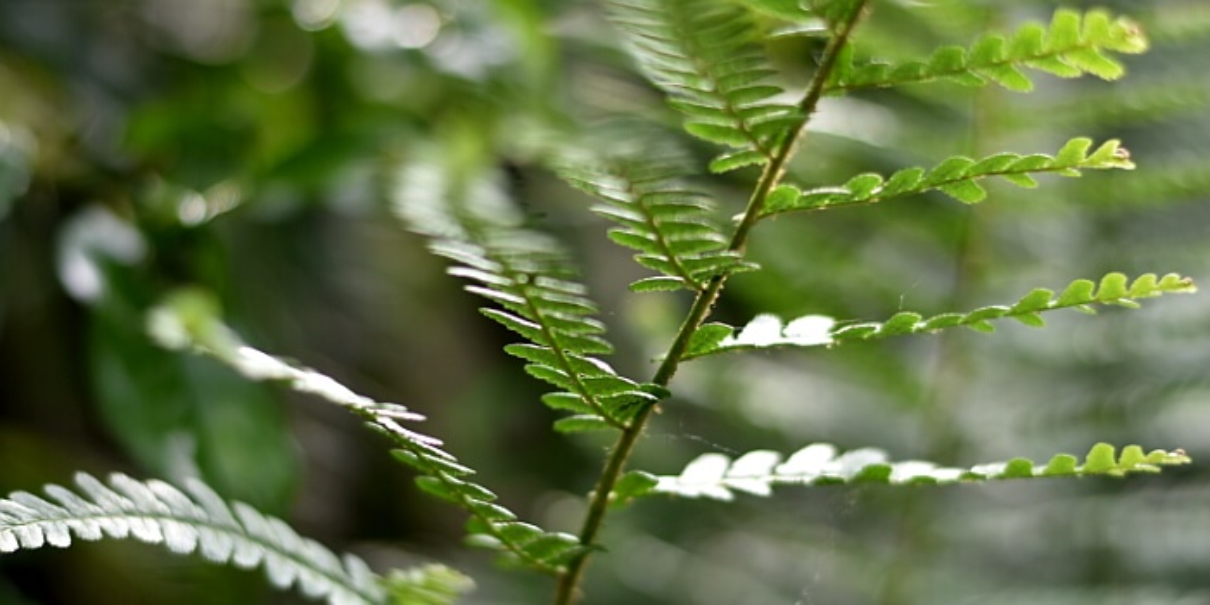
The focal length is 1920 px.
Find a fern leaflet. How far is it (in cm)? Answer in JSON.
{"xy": [880, 469], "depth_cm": 30.1}
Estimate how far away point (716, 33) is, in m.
0.295
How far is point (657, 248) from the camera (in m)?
0.292
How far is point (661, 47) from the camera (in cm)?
29.8
